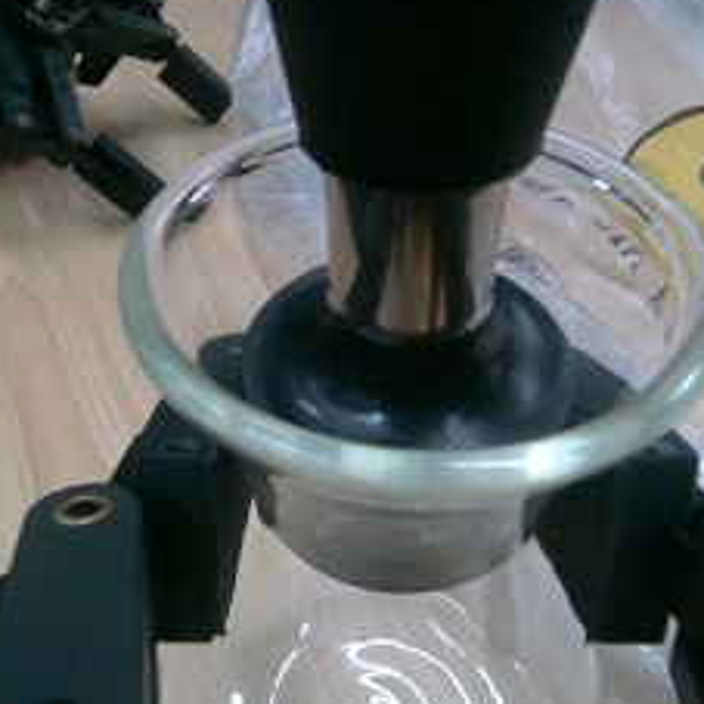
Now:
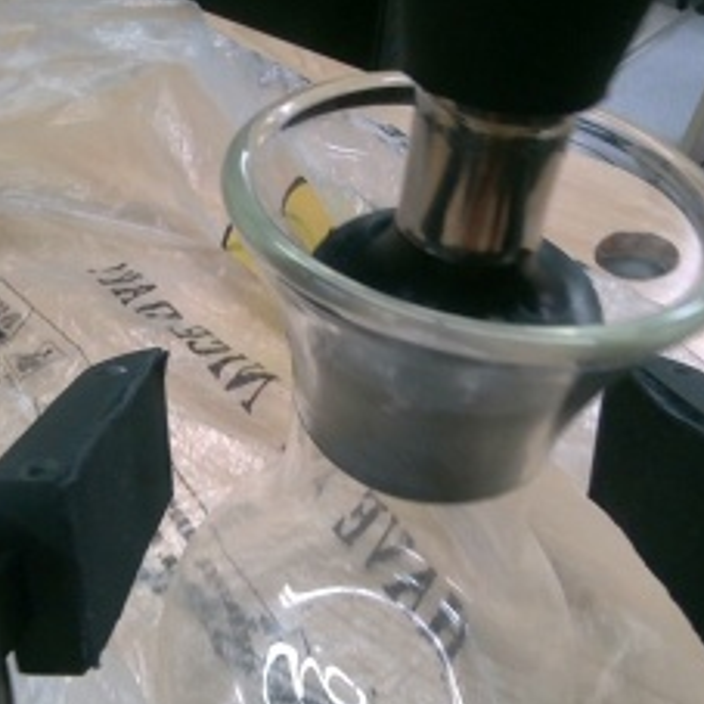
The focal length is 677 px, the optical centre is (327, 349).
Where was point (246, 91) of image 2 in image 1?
[681, 26]
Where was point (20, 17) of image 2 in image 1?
out of view
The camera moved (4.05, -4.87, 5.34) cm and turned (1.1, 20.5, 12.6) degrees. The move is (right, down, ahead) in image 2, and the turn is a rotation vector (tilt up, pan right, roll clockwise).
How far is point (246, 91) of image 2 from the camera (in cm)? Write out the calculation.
In image 1: (681, 26)
Lens distortion: small
With the camera's turn undone = (681, 26) rotated by (-1.1, -20.5, -12.6) degrees = (345, 33)
Shift in x = 345 - 246 = 99 px
Pixels from centre = 345 - 327 = 18 px
Depth = (focal length * move right - pixels from centre * move ahead) / shift = (677 * 4.05 - 18 * 5.34) / 99 = (2741.85 - 96.12) / 99 = 2645.73 / 99 = 26.7 cm
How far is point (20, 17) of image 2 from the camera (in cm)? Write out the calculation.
In image 1: out of view, so can't triangulate
Depth ~ 24.3 cm
